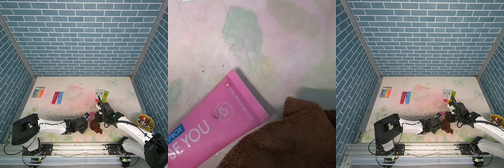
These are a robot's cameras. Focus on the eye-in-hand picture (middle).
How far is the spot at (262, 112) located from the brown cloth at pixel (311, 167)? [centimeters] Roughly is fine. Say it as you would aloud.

five centimetres

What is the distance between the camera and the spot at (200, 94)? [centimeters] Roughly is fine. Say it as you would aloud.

sixteen centimetres

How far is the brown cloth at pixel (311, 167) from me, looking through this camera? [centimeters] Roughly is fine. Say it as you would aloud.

ten centimetres

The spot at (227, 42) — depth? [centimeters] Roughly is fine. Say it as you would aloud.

sixteen centimetres

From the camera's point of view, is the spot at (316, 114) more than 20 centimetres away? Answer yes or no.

no

